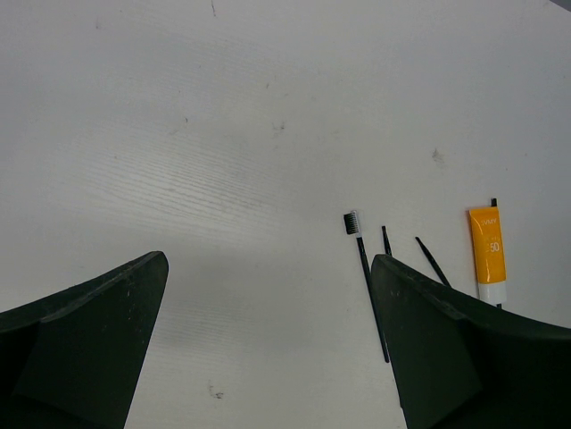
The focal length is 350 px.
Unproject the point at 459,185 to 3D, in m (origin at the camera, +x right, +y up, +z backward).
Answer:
(0.214, 0.042, -0.417)

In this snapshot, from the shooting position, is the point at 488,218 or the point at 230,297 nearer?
the point at 230,297

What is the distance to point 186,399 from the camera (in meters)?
0.327

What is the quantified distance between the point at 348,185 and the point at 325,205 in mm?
35

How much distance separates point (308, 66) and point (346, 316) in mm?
268

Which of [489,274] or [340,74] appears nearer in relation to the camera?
[340,74]

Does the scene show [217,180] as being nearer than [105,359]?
No

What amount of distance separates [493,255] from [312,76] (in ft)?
0.968

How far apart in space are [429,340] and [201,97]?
30.6 cm

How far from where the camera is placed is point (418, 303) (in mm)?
100

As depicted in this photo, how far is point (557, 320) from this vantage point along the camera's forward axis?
461 mm

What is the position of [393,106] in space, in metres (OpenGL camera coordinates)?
(0.126, 0.128, -0.393)

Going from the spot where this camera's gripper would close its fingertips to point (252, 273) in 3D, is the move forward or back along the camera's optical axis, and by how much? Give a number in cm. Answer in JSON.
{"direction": "forward", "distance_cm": 19.6}

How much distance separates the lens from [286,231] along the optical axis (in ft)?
1.168

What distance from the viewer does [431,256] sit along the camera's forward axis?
1.324 feet

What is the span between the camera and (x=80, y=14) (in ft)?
1.000

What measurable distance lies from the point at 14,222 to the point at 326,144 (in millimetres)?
295

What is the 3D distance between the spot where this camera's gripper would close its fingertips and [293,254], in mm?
210

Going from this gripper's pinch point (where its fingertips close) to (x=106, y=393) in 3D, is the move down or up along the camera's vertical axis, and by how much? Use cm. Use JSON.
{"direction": "down", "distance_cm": 3.4}

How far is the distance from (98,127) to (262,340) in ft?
0.827

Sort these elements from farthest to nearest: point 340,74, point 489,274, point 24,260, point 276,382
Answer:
1. point 489,274
2. point 340,74
3. point 276,382
4. point 24,260

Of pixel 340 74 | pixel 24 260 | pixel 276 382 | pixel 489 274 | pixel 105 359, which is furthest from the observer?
pixel 489 274

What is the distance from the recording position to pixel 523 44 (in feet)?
1.472

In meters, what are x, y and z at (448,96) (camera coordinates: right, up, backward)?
(0.199, 0.148, -0.414)

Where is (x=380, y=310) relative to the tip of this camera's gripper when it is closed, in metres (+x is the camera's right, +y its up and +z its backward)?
(0.045, -0.019, 0.009)

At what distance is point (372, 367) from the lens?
383 mm

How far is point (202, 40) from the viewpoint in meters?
0.334
